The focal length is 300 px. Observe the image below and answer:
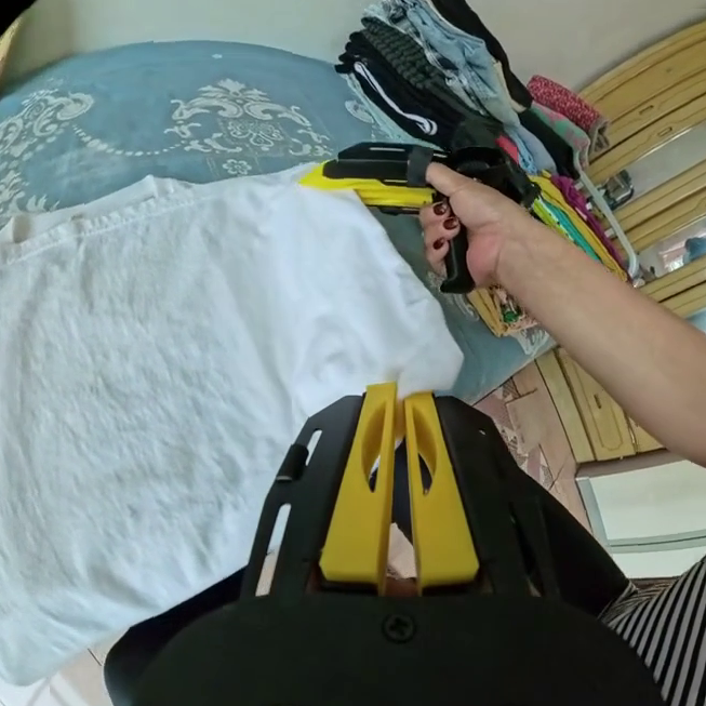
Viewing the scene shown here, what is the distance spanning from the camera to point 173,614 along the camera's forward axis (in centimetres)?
19.5

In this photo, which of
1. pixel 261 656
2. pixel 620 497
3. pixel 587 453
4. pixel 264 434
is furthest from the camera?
pixel 587 453

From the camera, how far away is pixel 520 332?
67.0 centimetres

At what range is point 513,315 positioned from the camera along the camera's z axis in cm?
60.7

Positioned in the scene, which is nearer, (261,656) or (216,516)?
(261,656)

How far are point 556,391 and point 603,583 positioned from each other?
2.042 metres

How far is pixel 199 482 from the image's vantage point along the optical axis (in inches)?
10.69

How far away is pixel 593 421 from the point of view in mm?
1741

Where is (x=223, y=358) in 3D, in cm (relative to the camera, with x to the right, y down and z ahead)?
(-15.3, 0.3, 34.4)

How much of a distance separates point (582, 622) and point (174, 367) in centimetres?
37.6

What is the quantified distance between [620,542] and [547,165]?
8.912 feet

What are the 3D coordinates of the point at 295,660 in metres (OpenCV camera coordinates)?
(-0.013, 0.053, 0.036)

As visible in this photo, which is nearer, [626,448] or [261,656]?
[261,656]

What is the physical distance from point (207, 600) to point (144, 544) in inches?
3.23

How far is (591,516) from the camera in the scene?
5.570 feet

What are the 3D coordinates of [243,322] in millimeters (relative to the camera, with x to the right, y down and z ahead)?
(-137, -40, 373)

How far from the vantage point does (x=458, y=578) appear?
0.052 m

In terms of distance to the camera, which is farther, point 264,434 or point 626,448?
point 626,448

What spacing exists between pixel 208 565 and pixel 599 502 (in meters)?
2.642

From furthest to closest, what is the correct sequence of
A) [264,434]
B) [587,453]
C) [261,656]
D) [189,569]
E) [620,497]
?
[587,453]
[620,497]
[264,434]
[189,569]
[261,656]

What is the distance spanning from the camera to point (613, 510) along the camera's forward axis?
4.997 ft

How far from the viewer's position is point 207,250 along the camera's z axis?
391 mm

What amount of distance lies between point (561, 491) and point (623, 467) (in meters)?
0.509
